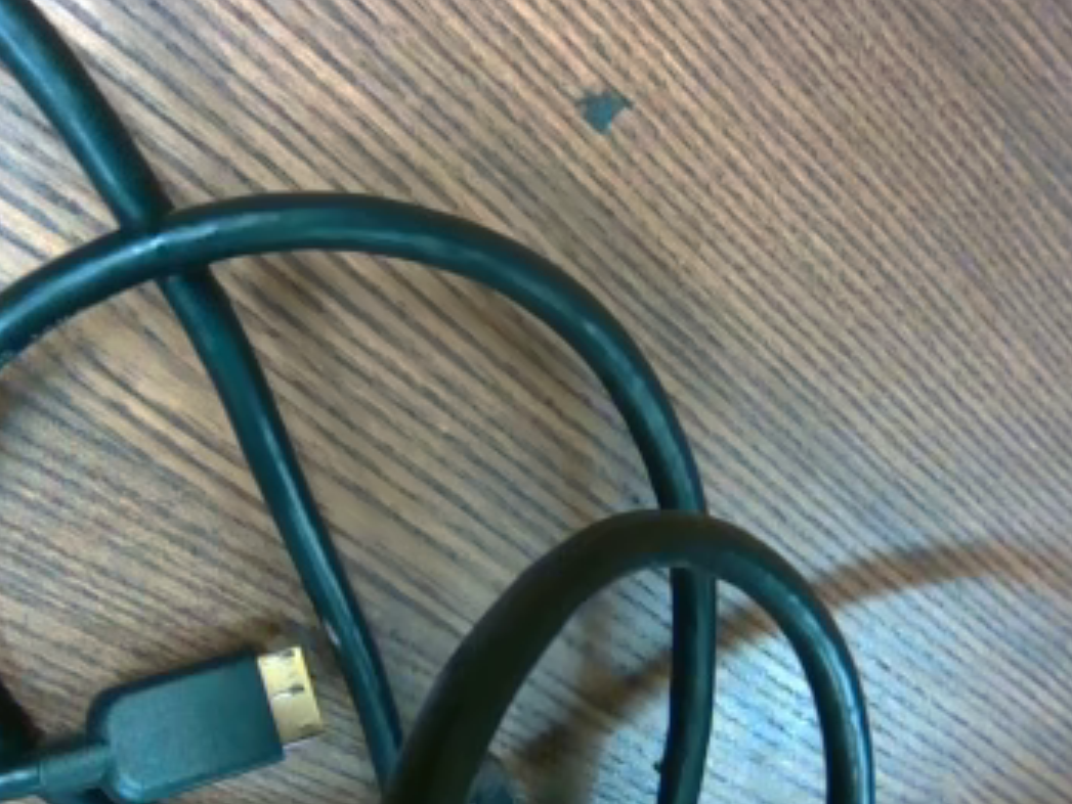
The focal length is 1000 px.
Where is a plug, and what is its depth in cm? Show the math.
Position in the image: (191, 725)
Endpoints: (108, 752), (311, 691)
Size in pixels = √((311 - 108)² + (752 - 691)²) = 212 px
True size ≈ 2.6 cm
Distance = focal length · true size / size in pixels = 1000 · 2.6 / 212 = 12.3 cm
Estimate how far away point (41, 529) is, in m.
0.119
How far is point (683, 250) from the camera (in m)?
0.128
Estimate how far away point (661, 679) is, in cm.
15.0
